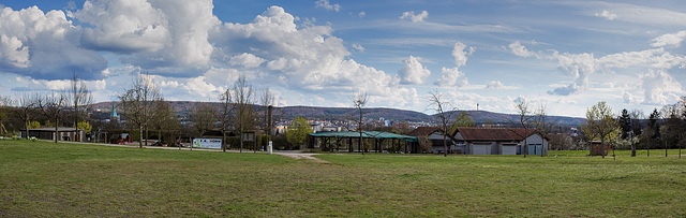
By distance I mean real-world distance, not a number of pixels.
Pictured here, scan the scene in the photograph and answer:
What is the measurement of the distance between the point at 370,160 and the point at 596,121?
52173mm

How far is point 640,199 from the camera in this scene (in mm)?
13602

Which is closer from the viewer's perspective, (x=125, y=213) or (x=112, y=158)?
(x=125, y=213)

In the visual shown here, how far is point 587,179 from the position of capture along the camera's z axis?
19234 millimetres

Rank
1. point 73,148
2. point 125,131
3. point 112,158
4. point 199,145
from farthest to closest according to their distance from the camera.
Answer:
point 125,131 > point 199,145 > point 73,148 > point 112,158

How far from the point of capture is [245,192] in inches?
589

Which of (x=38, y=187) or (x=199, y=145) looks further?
(x=199, y=145)

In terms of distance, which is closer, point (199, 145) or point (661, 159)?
point (661, 159)

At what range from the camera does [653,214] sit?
446 inches

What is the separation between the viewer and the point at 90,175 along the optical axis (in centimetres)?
1733

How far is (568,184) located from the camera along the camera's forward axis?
1772 cm

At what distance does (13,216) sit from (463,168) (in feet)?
71.5

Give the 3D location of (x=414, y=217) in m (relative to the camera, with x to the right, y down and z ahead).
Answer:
(1.85, 2.81, 11.42)

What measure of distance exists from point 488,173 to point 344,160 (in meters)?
12.9

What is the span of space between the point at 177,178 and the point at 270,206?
6.85 metres

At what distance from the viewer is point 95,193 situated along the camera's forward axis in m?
13.7

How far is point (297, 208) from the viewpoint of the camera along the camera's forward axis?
12.4 metres

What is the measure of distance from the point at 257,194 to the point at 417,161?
65.3 ft

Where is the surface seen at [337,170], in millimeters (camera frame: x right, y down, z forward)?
(-317, 3289, 23656)

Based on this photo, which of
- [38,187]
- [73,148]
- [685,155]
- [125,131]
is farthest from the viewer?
[125,131]

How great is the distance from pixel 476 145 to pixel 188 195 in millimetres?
56003

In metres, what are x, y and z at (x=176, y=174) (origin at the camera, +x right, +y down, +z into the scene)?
(-7.24, 2.84, 19.08)

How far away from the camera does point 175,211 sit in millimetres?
11773
